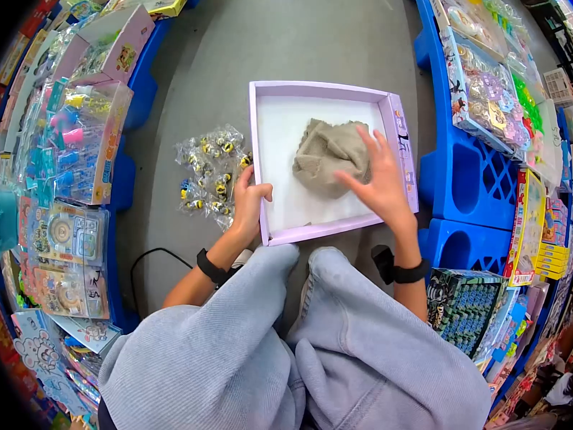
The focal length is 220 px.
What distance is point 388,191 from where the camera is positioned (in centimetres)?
27.9

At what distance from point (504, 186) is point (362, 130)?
17.28 inches

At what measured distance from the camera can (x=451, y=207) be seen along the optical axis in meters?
0.34

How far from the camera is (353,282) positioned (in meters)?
0.24

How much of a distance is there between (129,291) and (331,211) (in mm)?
544

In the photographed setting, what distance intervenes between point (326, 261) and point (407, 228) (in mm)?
131

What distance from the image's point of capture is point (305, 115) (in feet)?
1.30

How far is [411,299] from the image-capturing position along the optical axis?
0.28m

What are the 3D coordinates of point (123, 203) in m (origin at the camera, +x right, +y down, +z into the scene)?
(-0.353, -0.023, 0.378)

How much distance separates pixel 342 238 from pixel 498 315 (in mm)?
521

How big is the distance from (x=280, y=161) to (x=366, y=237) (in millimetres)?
251

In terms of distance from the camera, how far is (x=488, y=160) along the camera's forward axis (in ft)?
1.12

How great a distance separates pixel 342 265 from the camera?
28.9cm

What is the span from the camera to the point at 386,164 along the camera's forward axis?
0.29 metres

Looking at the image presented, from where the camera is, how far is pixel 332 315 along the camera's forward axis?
0.29m

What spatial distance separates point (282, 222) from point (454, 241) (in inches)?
16.51

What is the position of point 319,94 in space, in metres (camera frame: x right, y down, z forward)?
(0.063, -0.247, 0.400)

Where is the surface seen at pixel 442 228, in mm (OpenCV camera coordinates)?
(297, 28, 345)
